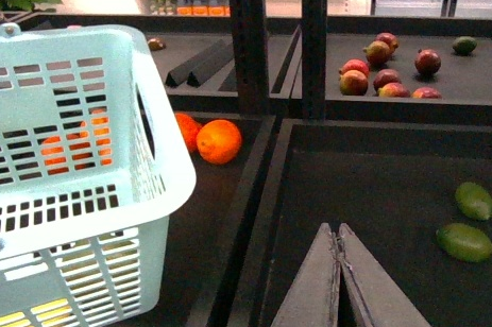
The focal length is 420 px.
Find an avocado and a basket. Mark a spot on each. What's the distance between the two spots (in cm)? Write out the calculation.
Avocado: pixel (464, 241), depth ≈ 65.6 cm
Basket: pixel (61, 179), depth ≈ 50.1 cm
Offset in the image plane ≈ 55.6 cm
Depth offset = 65.6 − 50.1 = 15.5 cm
Distance = √(offset in the image plane² + depth offset²) = √(55.6² + 15.5²) = 57.7 cm
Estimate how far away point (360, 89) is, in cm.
117.3
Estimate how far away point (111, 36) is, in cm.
43.8
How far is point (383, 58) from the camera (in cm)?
137.7
